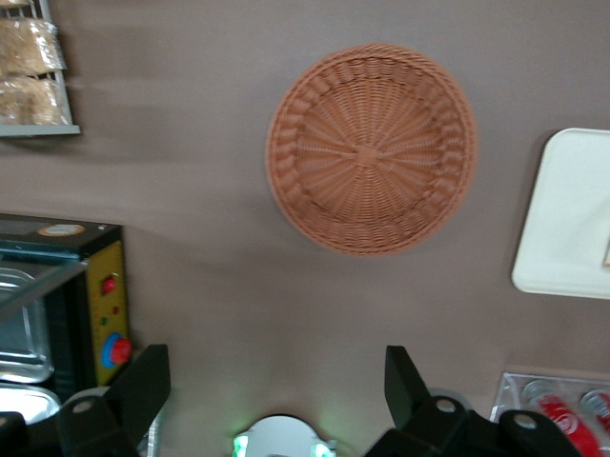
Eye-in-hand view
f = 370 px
Operator: Give a pixel on the basket, and its distance along the optical axis in millimeters.
Robot: [371, 147], 561 millimetres
